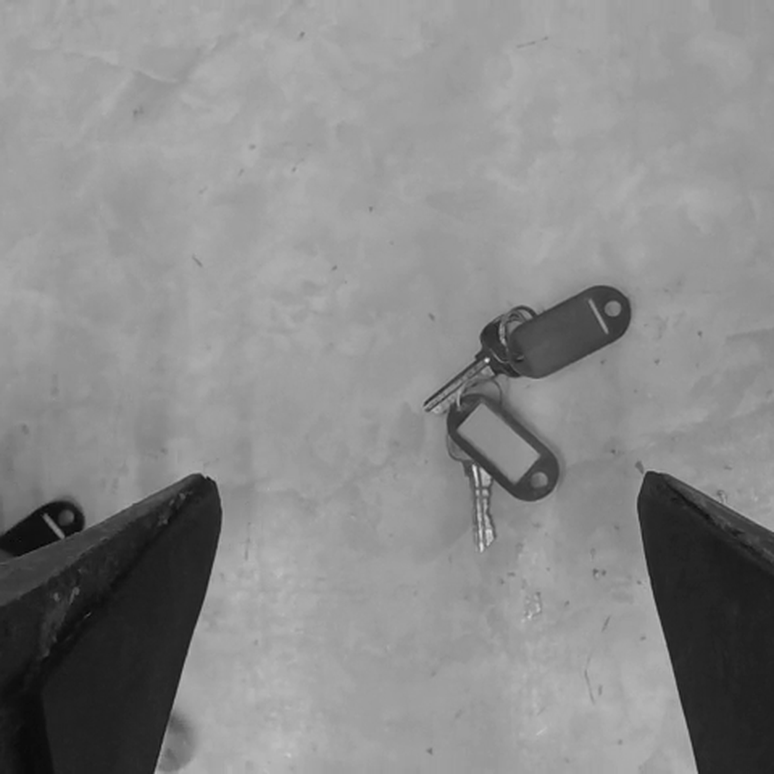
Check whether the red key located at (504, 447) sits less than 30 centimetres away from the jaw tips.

yes

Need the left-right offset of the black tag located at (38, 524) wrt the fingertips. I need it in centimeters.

left 18.1 centimetres

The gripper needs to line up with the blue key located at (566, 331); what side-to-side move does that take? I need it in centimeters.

right 4.8 centimetres

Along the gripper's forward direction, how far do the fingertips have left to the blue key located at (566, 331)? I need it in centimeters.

approximately 10.3 centimetres

